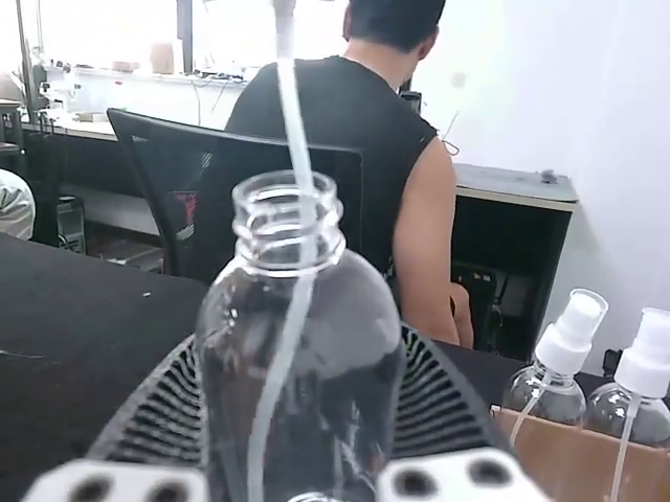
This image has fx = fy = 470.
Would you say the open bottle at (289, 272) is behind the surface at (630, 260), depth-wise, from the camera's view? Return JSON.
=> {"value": false}
